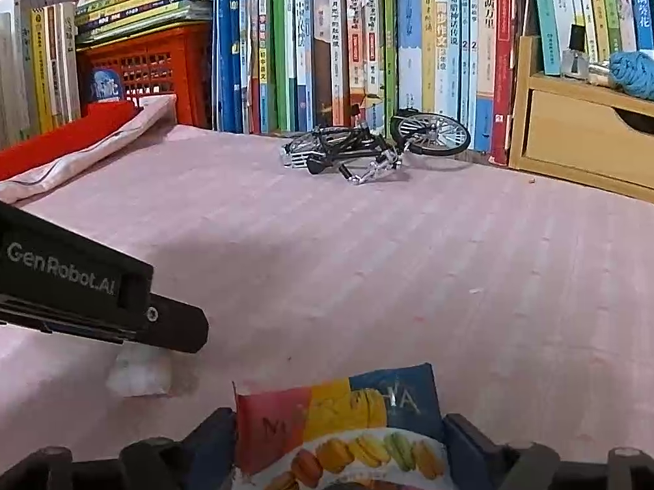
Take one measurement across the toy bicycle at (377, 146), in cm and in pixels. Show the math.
Real size ≈ 16.4 cm
Opposite edges: (290, 166), (465, 128)
Apparent size = √((465 - 290)² + (166 - 128)²) = 179 px
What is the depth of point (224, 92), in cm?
54.3
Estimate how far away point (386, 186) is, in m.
0.38
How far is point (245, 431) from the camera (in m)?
0.12
